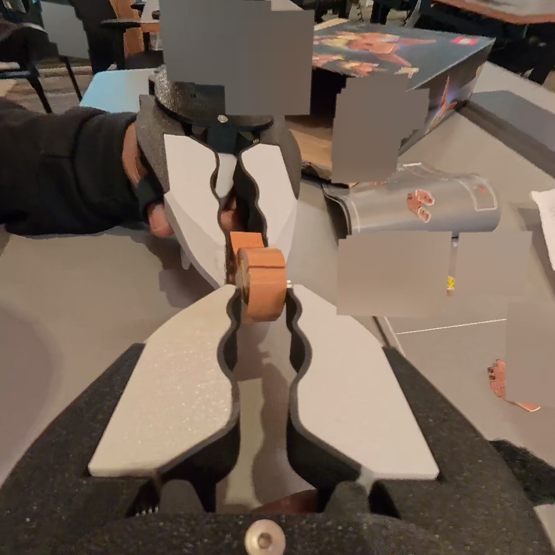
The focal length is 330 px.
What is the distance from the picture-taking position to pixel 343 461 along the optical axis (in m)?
0.06

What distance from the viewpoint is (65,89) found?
3.15m

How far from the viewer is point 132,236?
1.018 ft

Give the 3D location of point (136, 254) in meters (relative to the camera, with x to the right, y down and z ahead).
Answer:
(-0.126, -0.018, 0.292)

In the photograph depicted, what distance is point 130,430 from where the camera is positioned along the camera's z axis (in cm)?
6.5

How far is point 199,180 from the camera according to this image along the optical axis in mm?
178

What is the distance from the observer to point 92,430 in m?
0.07

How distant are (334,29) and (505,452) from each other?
0.63m

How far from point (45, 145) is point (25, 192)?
0.05 metres

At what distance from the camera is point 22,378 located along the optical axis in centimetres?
20.0

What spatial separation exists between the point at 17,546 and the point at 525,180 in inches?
19.20

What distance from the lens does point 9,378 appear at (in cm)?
20.0

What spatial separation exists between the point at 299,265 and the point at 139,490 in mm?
239

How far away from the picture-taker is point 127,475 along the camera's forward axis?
0.187ft

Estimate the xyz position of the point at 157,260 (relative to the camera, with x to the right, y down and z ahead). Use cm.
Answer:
(-10.5, -1.3, 28.7)

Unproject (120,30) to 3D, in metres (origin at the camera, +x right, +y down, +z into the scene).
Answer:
(-0.785, -1.205, 1.762)

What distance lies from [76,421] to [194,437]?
0.03m
